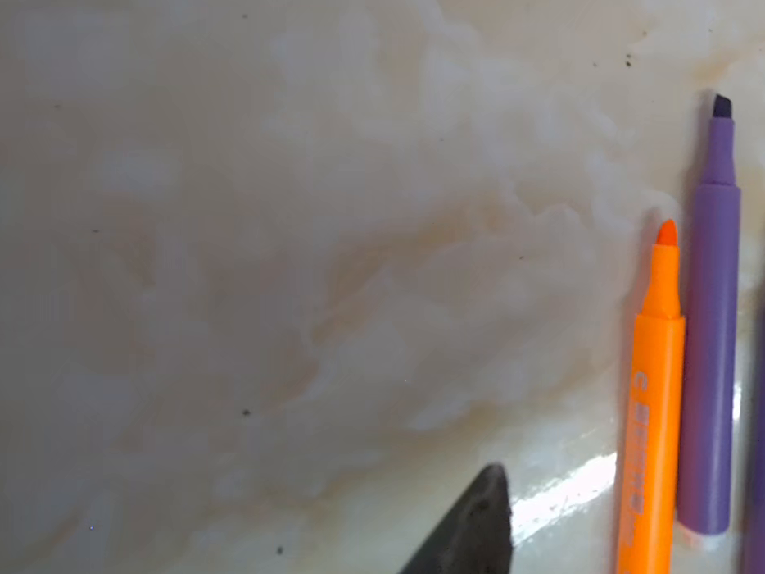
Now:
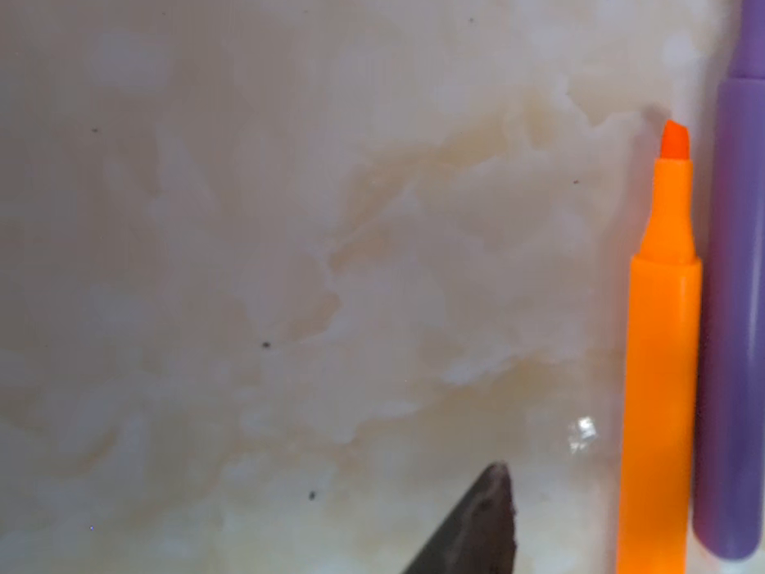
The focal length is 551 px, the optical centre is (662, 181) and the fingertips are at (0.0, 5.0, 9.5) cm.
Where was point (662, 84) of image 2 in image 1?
[584, 184]
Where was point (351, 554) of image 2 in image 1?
out of view
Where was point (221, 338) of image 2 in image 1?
[208, 406]
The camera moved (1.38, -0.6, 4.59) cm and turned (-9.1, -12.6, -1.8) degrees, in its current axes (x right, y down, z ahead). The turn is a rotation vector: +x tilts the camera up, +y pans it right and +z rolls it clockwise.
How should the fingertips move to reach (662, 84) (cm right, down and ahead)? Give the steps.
Same point in image 1: (584, 184)
Lens distortion: small
With the camera's turn undone = (584, 184) rotated by (9.1, 12.6, 1.8) degrees = (707, 95)
Shift in x = 707 - 662 = 45 px
Pixels from centre = 707 - 662 = 45 px
Depth = (focal length · move right - pixels from centre · move ahead) / shift = (551 · 1.38 - 45 · 4.59) / 45 = (760.38 - 206.55) / 45 = 553.83 / 45 = 12.3 cm
Right of the camera ≈ 0.0 cm
Down from the camera ≈ -2.0 cm
From the fingertips = (right, down, depth) - fingertips = (0.0, -2.0, 12.3) - (0.0, 5.0, 9.5) = (0.0, -7.0, 2.8) cm
Between the fingers? no
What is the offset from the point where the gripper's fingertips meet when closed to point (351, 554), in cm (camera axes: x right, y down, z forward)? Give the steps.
Same point in image 1: out of view, so can't triangulate
Estimated depth ≈ 12.7 cm
Right of the camera ≈ -7.2 cm
Down from the camera ≈ 8.1 cm
From the fingertips = (right, down, depth) - fingertips = (-7.2, 8.1, 12.7) - (0.0, 5.0, 9.5) = (-7.2, 3.1, 3.2) cm
Between the fingers? no
